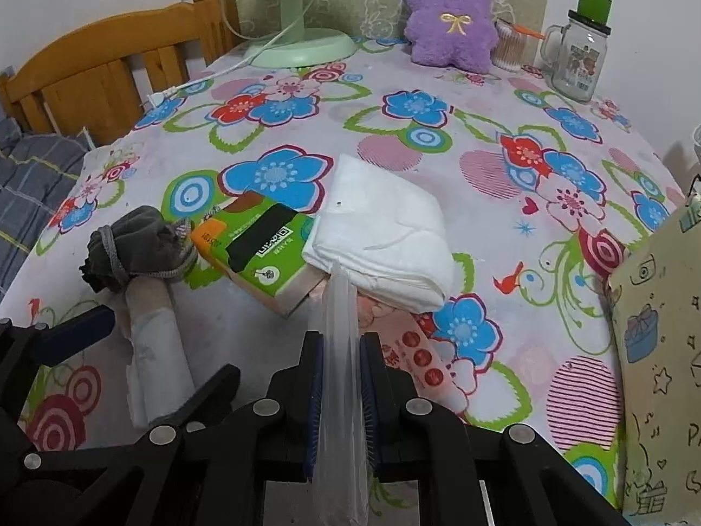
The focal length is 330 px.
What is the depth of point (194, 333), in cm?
16.7
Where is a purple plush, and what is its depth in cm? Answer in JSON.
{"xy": [451, 18], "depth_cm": 35.1}
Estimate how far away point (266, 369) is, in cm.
15.5
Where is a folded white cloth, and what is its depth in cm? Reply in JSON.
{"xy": [386, 235], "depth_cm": 15.5}
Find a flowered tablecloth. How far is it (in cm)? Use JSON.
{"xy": [505, 191], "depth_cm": 23.3}
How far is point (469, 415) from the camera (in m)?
0.138
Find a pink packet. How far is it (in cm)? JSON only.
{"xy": [419, 359], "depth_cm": 14.5}
